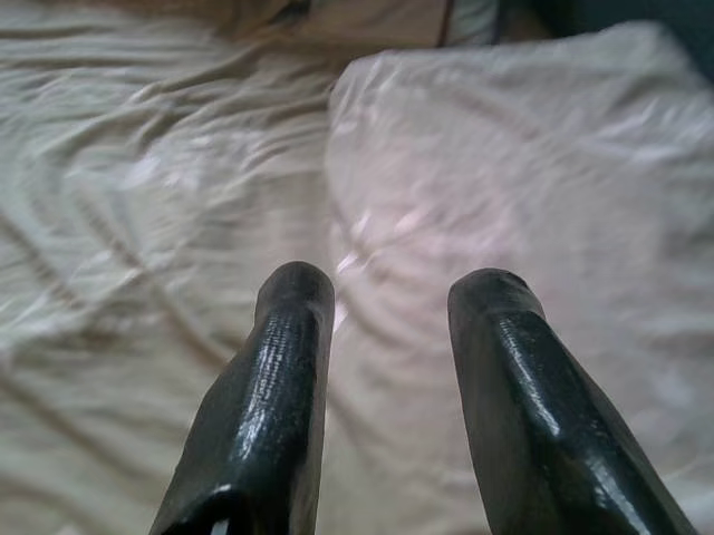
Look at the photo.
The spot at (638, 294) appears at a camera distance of 307 millimetres.
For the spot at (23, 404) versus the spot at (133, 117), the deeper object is the spot at (133, 117).
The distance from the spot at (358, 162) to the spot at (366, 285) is 152 millimetres.
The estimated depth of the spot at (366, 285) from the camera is 325 millimetres.
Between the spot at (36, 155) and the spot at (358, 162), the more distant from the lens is the spot at (36, 155).
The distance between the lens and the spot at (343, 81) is 520 millimetres.
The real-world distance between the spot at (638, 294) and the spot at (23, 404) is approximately 482 millimetres.
